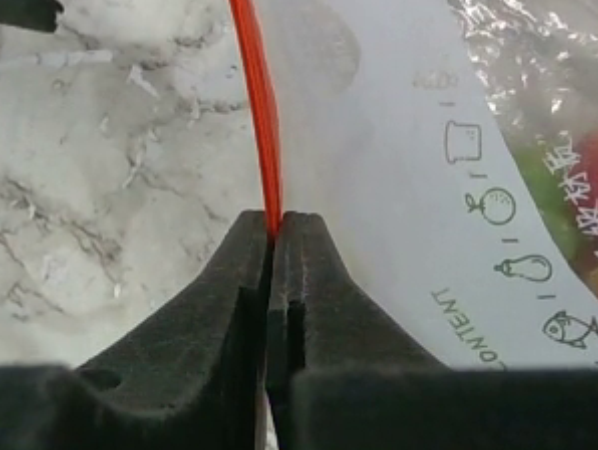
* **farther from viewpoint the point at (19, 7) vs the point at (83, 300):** The point at (83, 300).
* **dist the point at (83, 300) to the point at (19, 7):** 0.211 m.
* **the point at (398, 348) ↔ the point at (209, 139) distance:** 0.268 m.
